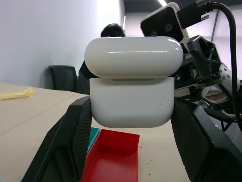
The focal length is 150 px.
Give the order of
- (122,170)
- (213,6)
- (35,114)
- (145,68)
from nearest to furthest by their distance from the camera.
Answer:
(145,68) < (213,6) < (122,170) < (35,114)

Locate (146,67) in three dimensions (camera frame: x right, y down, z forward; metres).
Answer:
(0.013, -0.012, 0.074)

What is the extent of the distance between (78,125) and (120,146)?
0.773 ft

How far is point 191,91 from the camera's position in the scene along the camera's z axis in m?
0.16

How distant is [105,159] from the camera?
25.6cm

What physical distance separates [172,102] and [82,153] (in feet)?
0.18

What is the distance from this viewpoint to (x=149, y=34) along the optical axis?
17.9 cm

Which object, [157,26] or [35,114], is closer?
[157,26]

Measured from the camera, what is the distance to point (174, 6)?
16.5cm

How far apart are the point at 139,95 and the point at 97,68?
2.7cm

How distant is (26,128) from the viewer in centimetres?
34.5

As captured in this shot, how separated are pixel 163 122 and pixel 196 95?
0.10 metres

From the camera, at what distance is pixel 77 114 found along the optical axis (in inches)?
2.89

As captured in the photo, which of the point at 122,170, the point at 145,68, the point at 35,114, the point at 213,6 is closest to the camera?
the point at 145,68

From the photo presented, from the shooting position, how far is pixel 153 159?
0.27 meters

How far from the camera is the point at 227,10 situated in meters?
0.14

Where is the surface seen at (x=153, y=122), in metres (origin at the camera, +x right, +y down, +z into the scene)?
(0.019, 0.017, 0.084)

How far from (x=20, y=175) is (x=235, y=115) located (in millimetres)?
328

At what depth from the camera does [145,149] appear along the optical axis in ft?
0.99

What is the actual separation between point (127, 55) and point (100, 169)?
0.22m

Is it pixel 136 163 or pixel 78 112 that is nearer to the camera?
pixel 78 112

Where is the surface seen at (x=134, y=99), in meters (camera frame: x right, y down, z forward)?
(0.008, 0.004, 0.083)
